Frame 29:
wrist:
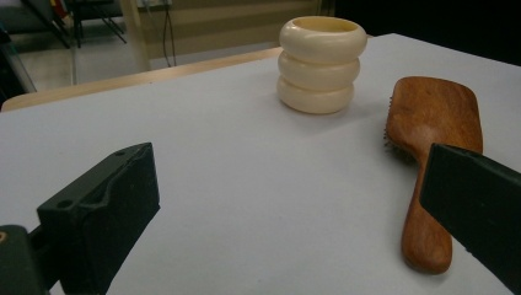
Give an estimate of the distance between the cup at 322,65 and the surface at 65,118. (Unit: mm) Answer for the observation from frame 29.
My estimate is 314 millimetres.
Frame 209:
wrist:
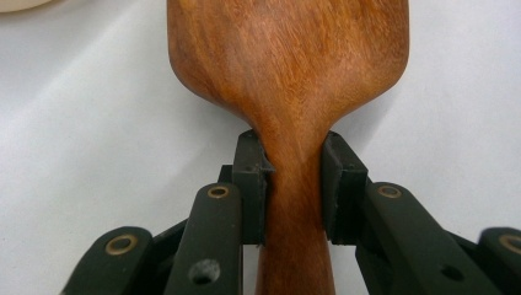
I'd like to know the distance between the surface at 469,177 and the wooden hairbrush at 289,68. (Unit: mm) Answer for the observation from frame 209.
About 98 millimetres.
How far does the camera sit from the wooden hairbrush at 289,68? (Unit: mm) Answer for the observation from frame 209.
Its depth is about 72 millimetres.
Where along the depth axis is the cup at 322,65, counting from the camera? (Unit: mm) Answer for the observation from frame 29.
Roughly 304 millimetres.
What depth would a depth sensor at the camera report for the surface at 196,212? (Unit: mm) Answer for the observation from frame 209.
Its depth is about 63 millimetres.
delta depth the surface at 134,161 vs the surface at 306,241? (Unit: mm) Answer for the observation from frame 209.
Looks like 37 millimetres.
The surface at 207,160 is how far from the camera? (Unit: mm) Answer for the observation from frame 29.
Looks like 268 millimetres.
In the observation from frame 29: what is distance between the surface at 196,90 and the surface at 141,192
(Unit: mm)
Approximately 333 millimetres.
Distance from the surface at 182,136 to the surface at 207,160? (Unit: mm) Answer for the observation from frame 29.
That's roughly 52 millimetres.
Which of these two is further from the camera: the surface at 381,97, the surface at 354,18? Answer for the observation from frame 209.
The more distant is the surface at 381,97.
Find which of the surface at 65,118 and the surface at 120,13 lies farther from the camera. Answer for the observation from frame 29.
That would be the surface at 120,13.
